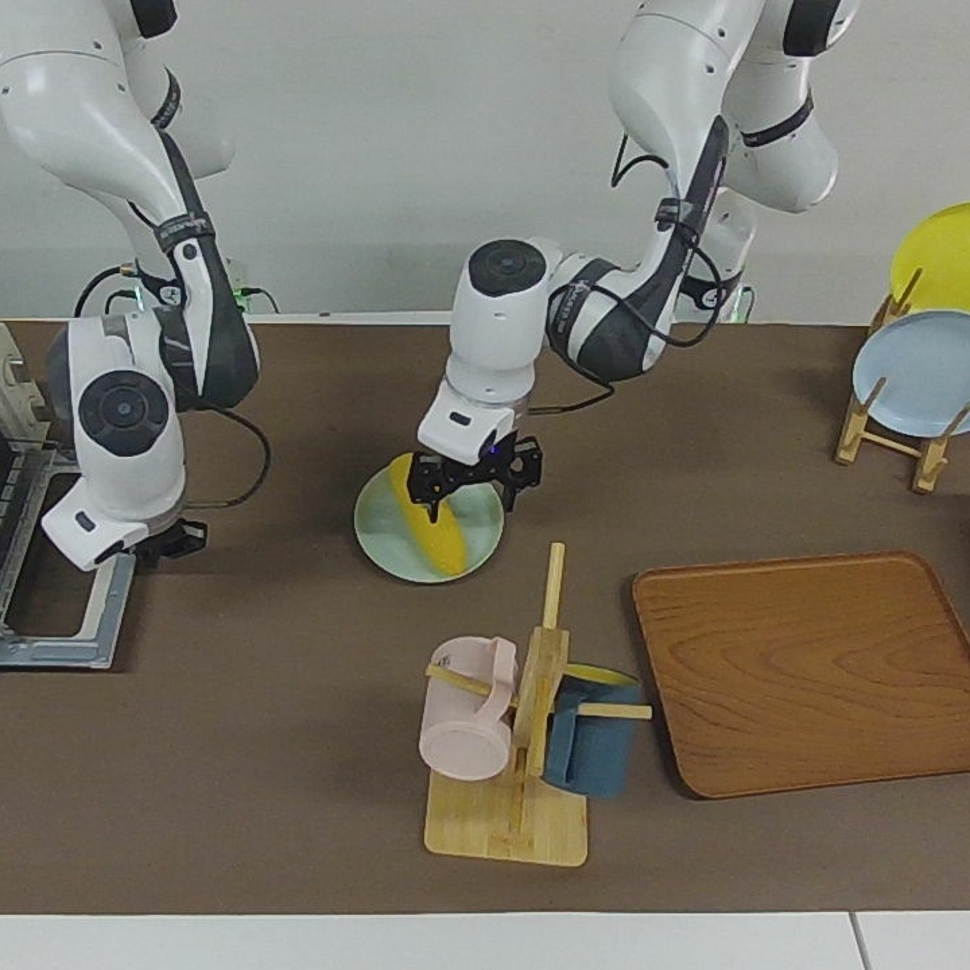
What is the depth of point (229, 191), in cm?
176.0
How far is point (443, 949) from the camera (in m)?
0.767
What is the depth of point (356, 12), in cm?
146.9
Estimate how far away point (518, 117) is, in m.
1.642
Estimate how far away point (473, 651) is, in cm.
73.6
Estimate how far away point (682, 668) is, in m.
0.921
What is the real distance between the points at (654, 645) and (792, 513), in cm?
27.4
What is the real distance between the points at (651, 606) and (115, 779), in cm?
61.3
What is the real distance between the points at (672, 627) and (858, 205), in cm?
136.7
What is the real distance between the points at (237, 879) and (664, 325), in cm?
66.7
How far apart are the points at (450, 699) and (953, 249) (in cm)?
94.1
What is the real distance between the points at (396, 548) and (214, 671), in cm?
25.3
